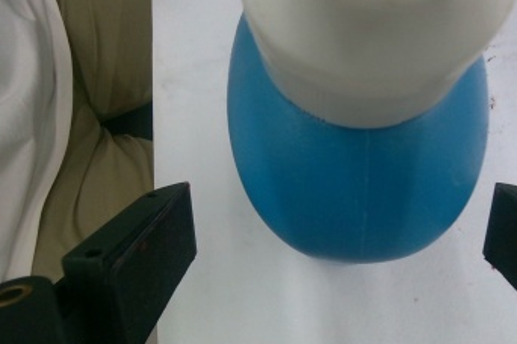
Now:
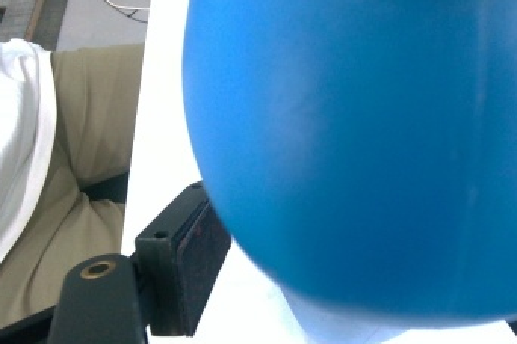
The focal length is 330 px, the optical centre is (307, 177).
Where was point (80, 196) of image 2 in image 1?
[103, 132]
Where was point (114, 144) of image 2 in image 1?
[127, 80]
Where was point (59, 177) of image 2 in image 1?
[82, 114]
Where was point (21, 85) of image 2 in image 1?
[33, 24]
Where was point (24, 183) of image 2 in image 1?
[54, 121]
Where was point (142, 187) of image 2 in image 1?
[166, 132]
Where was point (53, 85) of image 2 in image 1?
[62, 22]
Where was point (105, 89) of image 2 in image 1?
[112, 25]
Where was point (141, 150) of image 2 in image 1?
[160, 97]
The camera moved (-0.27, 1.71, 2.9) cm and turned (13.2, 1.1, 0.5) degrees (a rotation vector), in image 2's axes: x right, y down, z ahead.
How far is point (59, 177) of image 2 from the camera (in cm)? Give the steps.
In image 1: (82, 114)
Lens distortion: small
Corrected for the turn = (82, 114) rotated by (-13.2, -1.1, -0.5) degrees = (76, 192)
Parallax in x = 76 - 59 = 17 px
Pixels from centre = 76 - 307 = -231 px
Depth = (focal length · move right - pixels from centre · move ahead) / parallax = (330 · (-0.27) - (-231) · 2.9) / 17 = (-89.1 - (-669.9)) / 17 = 580.8 / 17 = 34.2 cm
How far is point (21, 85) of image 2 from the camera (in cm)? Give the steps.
In image 1: (33, 24)
Lens distortion: small
Corrected for the turn = (33, 24) rotated by (-13.2, -1.1, -0.5) degrees = (42, 109)
Parallax in y = 109 - 85 = 24 px
Pixels from centre = 109 - 177 = -68 px
Depth = (focal length · move down - pixels from centre · move ahead) / parallax = (330 · 1.71 - (-68) · 2.9) / 24 = (564.3 - (-197.2)) / 24 = 761.5 / 24 = 31.7 cm
